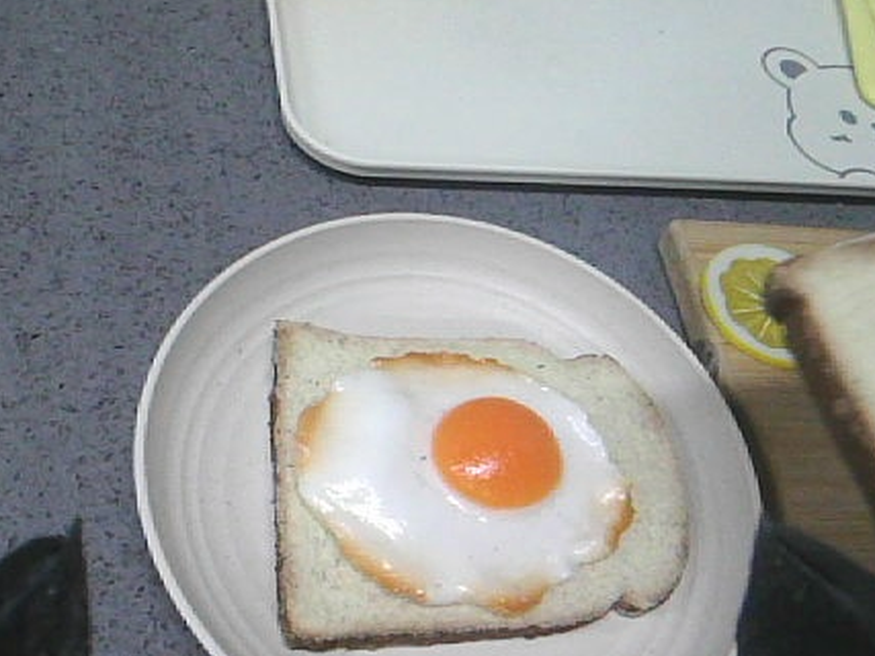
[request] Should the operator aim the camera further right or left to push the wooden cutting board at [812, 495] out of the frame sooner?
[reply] left
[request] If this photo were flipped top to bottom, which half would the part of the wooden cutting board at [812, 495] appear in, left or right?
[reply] right
